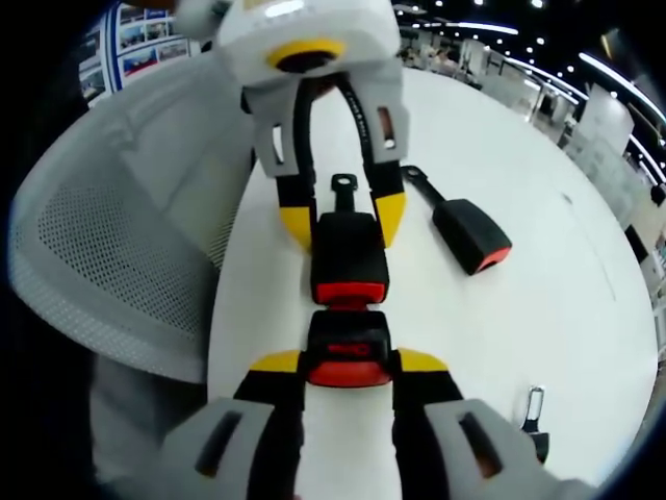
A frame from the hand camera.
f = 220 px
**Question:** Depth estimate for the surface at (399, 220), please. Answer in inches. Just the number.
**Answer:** 5.9

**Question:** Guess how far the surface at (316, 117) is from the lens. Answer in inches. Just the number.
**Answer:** 13.9

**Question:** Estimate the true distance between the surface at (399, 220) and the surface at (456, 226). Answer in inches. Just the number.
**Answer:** 2.5

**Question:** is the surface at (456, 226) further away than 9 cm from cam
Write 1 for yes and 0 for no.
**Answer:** 1

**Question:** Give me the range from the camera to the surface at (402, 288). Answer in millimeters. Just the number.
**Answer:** 165

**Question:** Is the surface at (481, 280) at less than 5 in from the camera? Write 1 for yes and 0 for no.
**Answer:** 0

